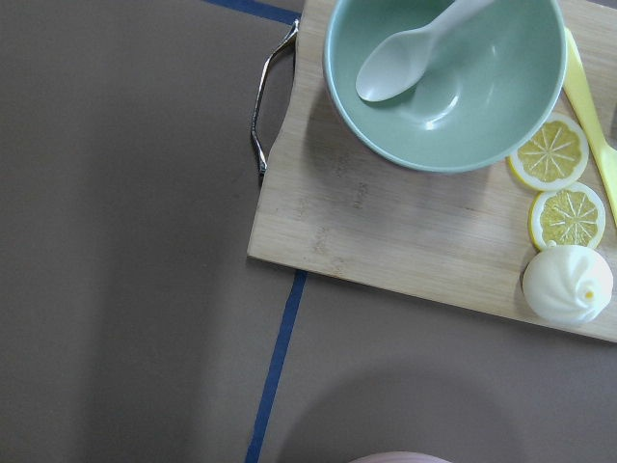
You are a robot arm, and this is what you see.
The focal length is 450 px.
Please tell me the depth of the point at (160, 329) as seen from the camera. [inches] 13.3
Report the depth value at the point at (405, 122). [inches] 12.0
Under 9 inches from the camera, the point at (40, 109)? Write 1 for yes and 0 for no. 0
Distance between the point at (160, 329) and the point at (405, 122) please
[inches] 9.2
